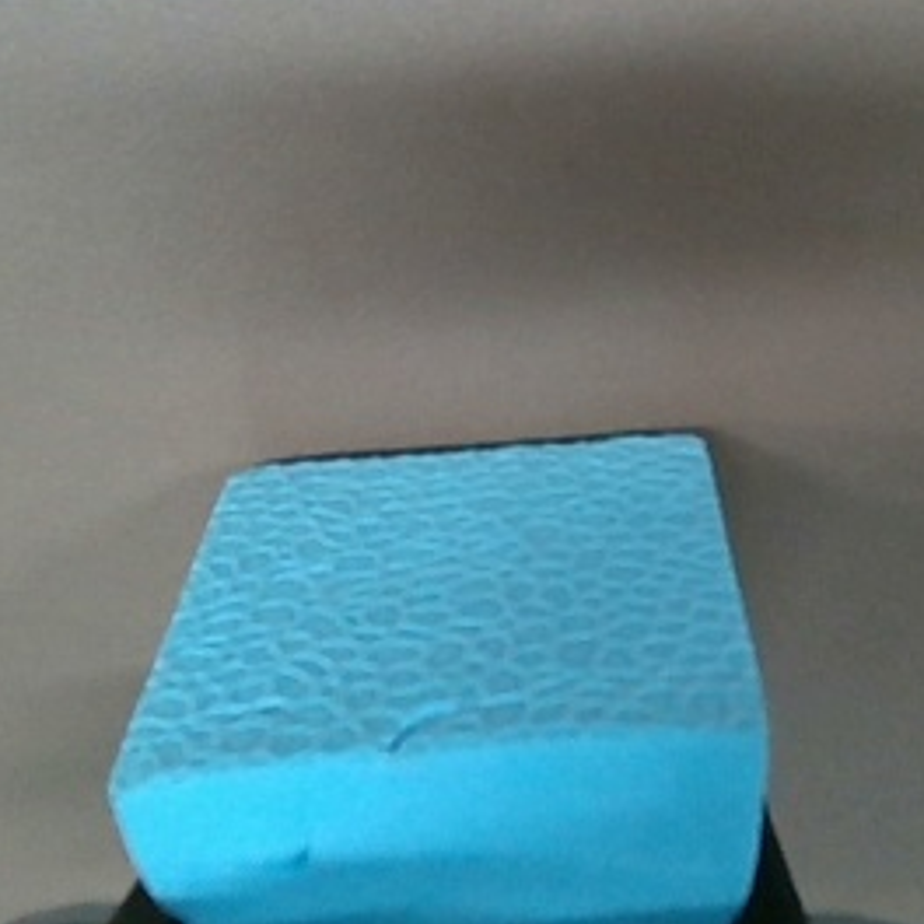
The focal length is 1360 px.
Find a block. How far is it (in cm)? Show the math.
Pixel: (446, 764)
Endpoints: (117, 810), (761, 810)
Apparent size = 761 − 117 = 644 px
Physical size ≈ 5.5 cm
Distance from the camera = focal length × physical size ÷ apparent size = 1360 × 5.5 ÷ 644 = 11.6 cm
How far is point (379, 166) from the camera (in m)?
0.165
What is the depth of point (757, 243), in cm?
16.9
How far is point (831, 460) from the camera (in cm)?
17.8
